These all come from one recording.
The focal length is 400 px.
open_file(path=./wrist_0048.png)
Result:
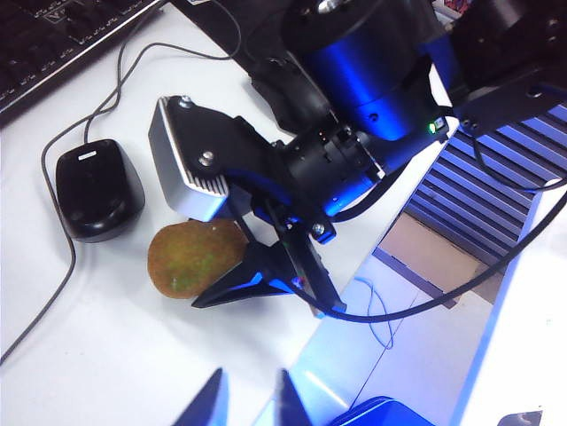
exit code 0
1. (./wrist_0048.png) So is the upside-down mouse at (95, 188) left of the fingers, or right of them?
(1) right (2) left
2
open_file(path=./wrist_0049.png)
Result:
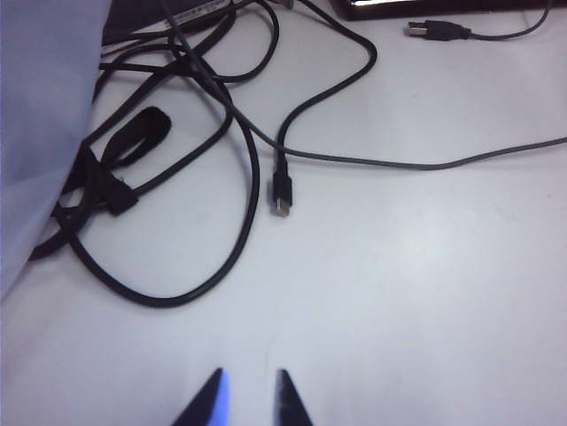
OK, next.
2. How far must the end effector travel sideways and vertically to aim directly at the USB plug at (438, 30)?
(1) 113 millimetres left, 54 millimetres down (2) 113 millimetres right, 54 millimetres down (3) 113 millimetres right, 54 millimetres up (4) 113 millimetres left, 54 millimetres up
3
